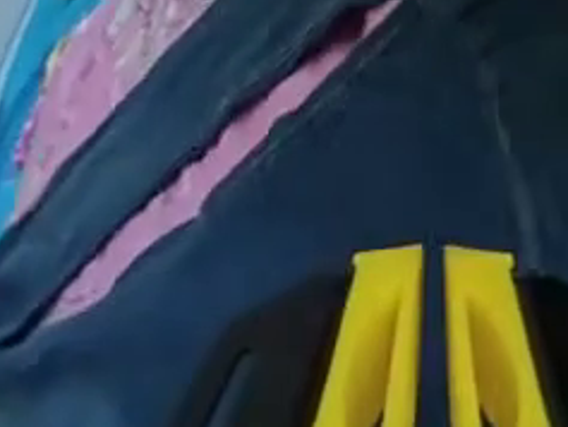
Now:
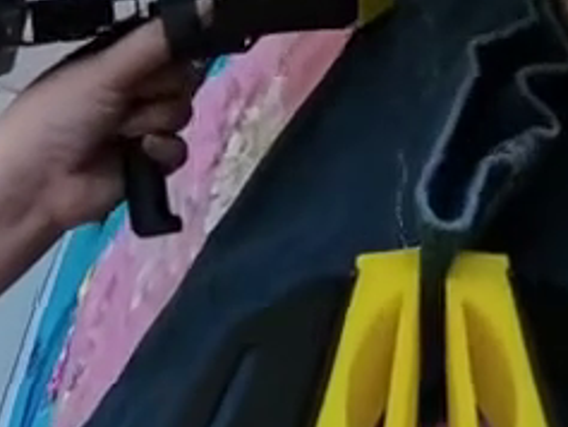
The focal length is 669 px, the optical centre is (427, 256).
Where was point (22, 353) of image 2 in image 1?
out of view
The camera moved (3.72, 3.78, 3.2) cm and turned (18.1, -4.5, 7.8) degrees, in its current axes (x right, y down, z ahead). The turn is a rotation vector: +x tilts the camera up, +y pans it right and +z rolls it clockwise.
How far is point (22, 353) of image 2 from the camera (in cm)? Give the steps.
In image 1: out of view, so can't triangulate
Depth by eye ~ 168.2 cm
